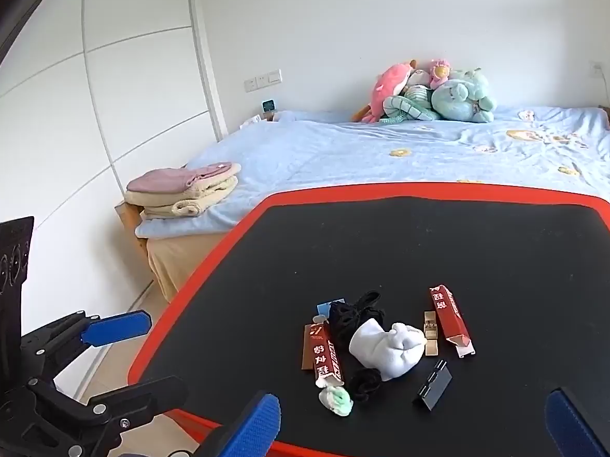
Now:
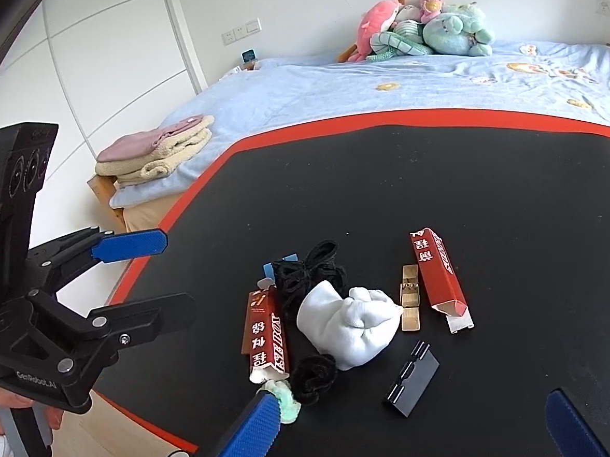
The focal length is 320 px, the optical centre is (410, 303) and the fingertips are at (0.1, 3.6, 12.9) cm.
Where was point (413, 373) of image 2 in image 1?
[435, 380]
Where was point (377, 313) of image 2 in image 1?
[413, 339]
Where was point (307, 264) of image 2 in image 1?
[357, 306]
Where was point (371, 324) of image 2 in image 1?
[408, 346]
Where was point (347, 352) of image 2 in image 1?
[390, 366]
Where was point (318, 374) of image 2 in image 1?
[369, 380]
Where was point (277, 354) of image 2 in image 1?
[335, 368]
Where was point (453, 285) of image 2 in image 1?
[461, 325]
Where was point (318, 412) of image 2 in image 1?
[363, 409]
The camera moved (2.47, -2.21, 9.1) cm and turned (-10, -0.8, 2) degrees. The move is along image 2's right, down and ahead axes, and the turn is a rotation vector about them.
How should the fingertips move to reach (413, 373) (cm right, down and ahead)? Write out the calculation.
Same point in image 1: (435, 380)
Lens distortion: small
Without the rotation = (435, 380) rotated by (10, 0.8, -2) degrees = (440, 322)
Shift in y = 322 − 373 = -51 px
Pixels from centre = 322 − 303 = 19 px
Depth = (focal length × move down − pixels from centre × move ahead) / shift = (320 × (-2.21) − 19 × 9.1) / (-51) = (-707.2 − 172.9) / (-51) = -880.1 / (-51) = 17.3 cm
Right of the camera = (x − centre x) × depth / focal length = (413 − 410) × 17.3 / 320 = 0.2 cm
Down from the camera = (y − centre y) × depth / focal length = (373 − 303) × 17.3 / 320 = 3.8 cm
Offset = (right, down, depth) − fingertips = (0.2, 3.8, 17.3) − (0.1, 3.6, 12.9) = (0.1, 0.2, 4.4) cm
Between the fingers? no
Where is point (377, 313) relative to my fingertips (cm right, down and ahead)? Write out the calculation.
Same point in image 1: (413, 339)
Lens distortion: small
Without the rotation = (413, 339) rotated by (10, 0.8, -2) degrees = (418, 283)
Shift in x = 418 − 377 = 41 px
Pixels from centre = 418 − 410 = 8 px
Depth = (focal length × move right − pixels from centre × move ahead) / shift = (320 × 2.47 − 8 × 9.1) / 41 = (790.4 − 72.8) / 41 = 717.6 / 41 = 17.5 cm
Right of the camera = (x − centre x) × depth / focal length = (377 − 410) × 17.5 / 320 = -1.8 cm
Down from the camera = (y − centre y) × depth / focal length = (313 − 303) × 17.5 / 320 = 0.5 cm
Offset = (right, down, depth) − fingertips = (-1.8, 0.5, 17.5) − (0.1, 3.6, 12.9) = (-1.9, -3.1, 4.6) cm
Between the fingers? no
